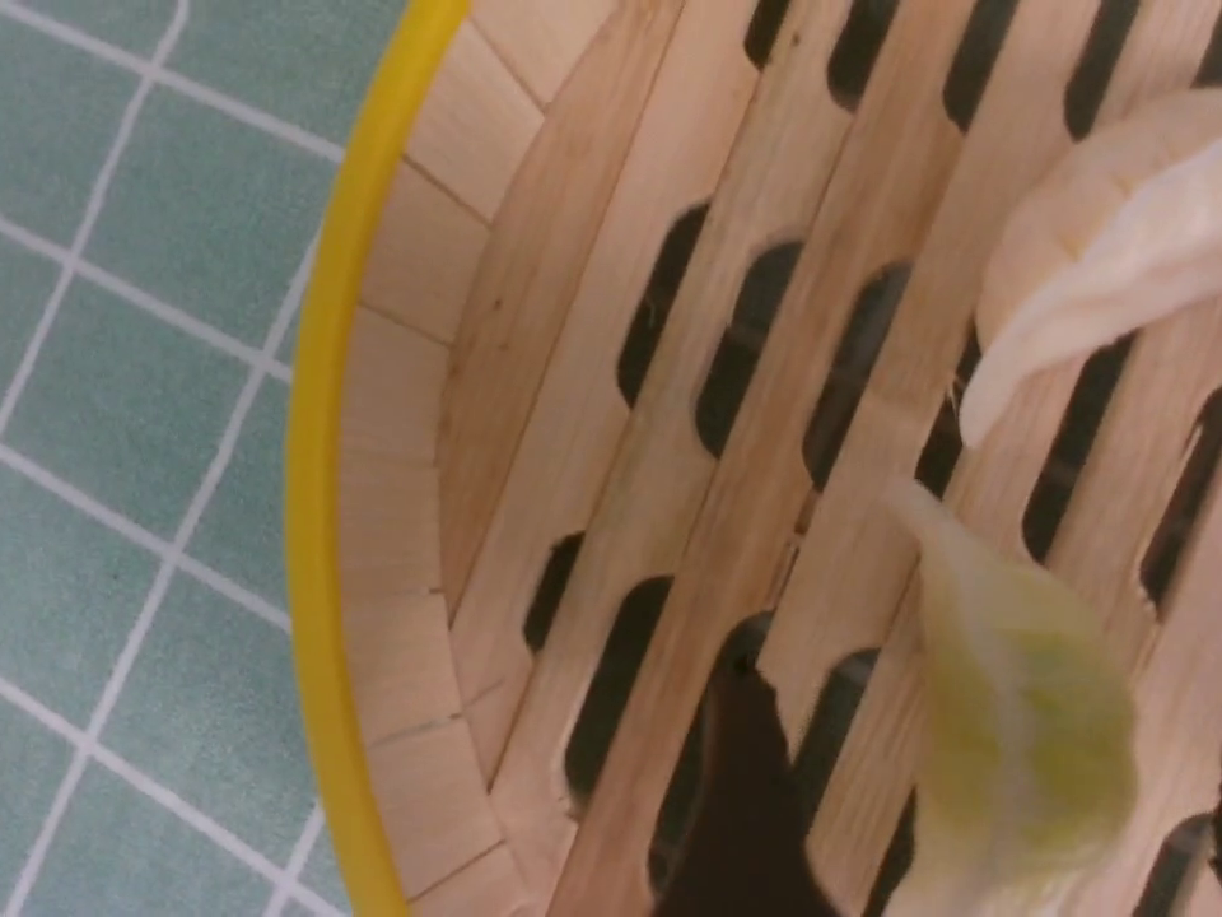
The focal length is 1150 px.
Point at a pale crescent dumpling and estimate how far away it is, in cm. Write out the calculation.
Position in the image: (1183, 205)
Opposite edges: (1082, 143), (1174, 310)
Apparent span = sqrt((1174 - 1082)^2 + (310 - 143)^2) = 191 px
Actual span: about 2.3 cm
Depth = focal length * actual span / apparent span = 1150 * 2.3 / 191 = 13.8 cm
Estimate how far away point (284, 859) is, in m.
0.208
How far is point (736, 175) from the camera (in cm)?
16.1
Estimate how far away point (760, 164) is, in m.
0.160
